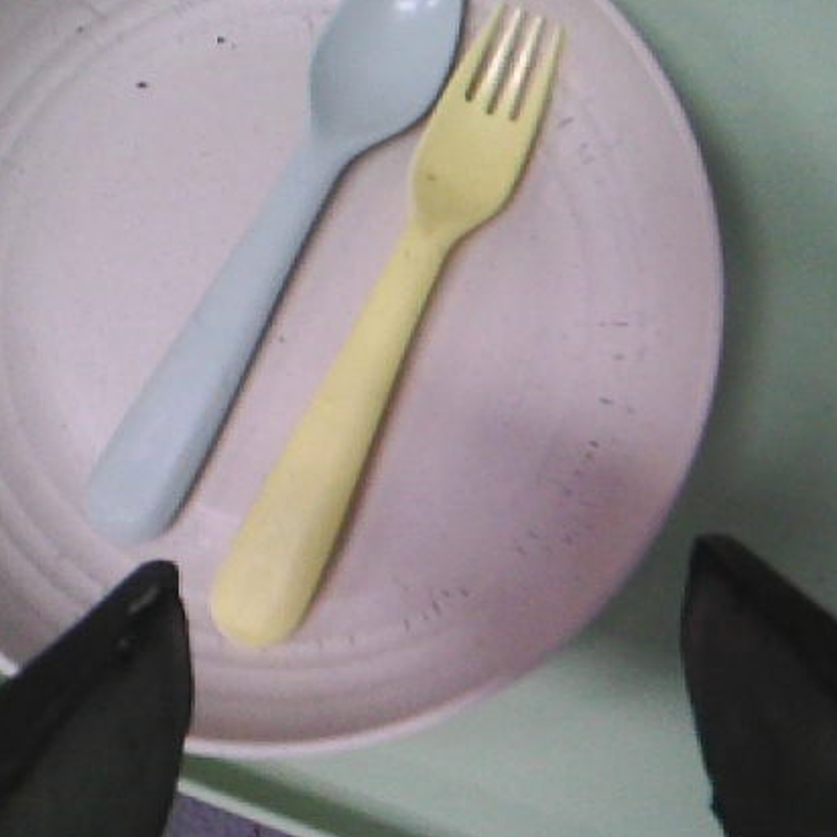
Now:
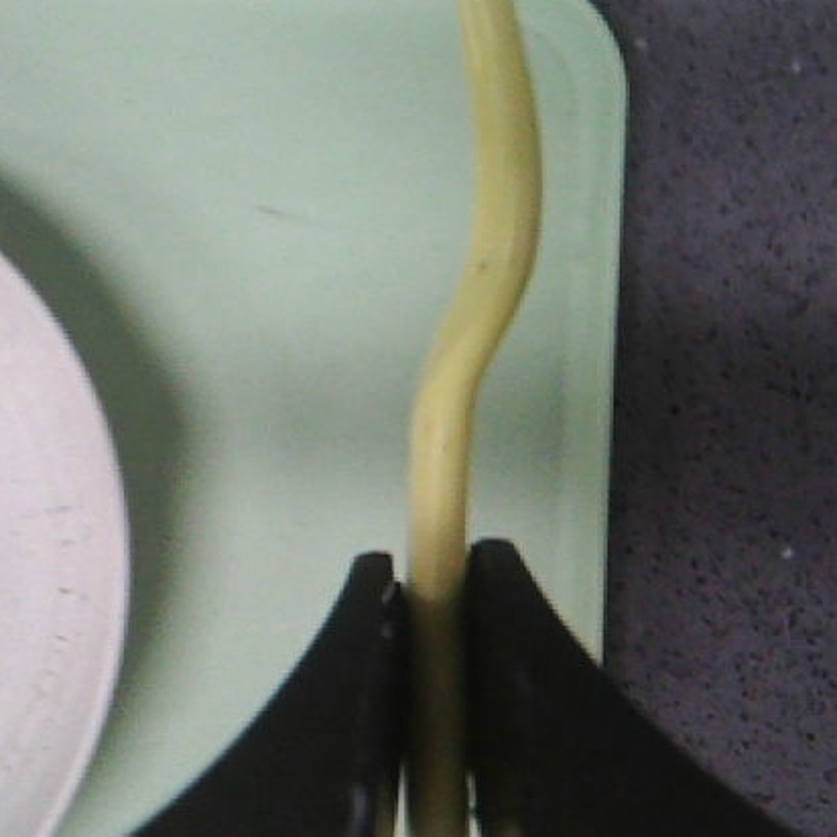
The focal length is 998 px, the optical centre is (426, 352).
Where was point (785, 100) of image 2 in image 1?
out of view
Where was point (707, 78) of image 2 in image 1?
out of view
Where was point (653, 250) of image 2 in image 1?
out of view
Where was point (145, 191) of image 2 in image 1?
[742, 68]
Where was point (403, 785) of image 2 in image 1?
on the gripper
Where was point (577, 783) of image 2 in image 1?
on the gripper
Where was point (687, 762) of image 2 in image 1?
on the gripper
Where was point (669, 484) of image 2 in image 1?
out of view
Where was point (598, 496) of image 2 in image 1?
out of view
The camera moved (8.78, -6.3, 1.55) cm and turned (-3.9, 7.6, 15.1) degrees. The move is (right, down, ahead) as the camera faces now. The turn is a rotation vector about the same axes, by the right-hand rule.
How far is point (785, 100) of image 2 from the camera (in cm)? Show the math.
Same point in image 1: out of view, so can't triangulate
Estimated depth ≈ 24.7 cm
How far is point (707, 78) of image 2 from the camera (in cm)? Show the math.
Same point in image 1: out of view, so can't triangulate
Estimated depth ≈ 24.7 cm
